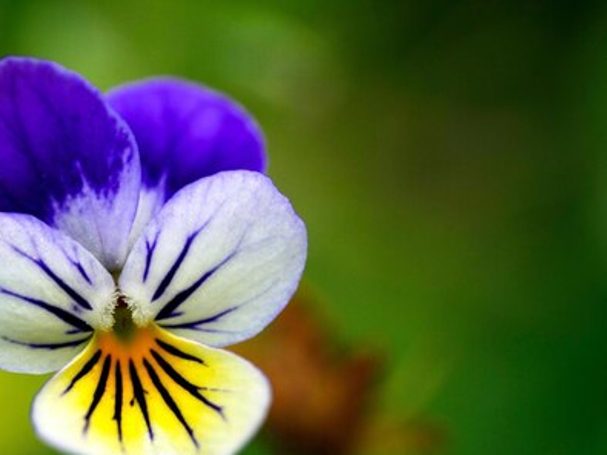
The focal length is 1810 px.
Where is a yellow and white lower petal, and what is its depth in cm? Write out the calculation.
Pixel: (152, 406)
Edges: (36, 403), (266, 409)
Apparent span = sqrt((266 - 36)^2 + (409 - 403)^2) = 230 px
Physical span ≈ 1.2 cm
Distance = focal length * physical span / apparent span = 1810 * 1.2 / 230 = 9.4 cm
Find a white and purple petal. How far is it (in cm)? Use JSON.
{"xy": [40, 154], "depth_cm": 9.5}
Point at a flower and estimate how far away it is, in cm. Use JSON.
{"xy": [114, 262], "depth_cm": 9.9}
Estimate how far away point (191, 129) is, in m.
0.100
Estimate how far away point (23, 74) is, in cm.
9.3
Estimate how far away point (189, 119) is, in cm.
10.0
